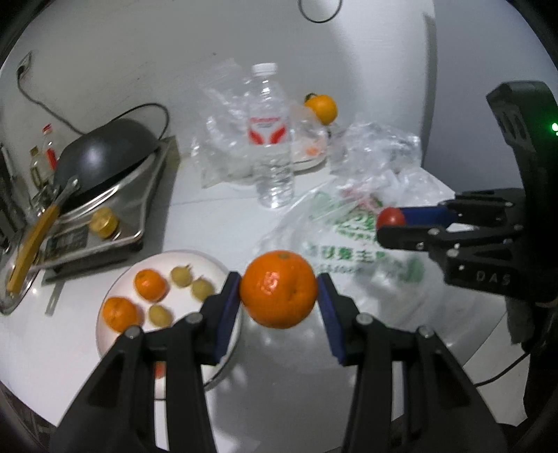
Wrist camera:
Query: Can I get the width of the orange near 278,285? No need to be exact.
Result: 4cm
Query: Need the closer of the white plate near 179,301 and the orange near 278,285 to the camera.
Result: the orange
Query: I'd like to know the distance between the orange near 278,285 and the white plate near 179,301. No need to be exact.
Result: 17cm
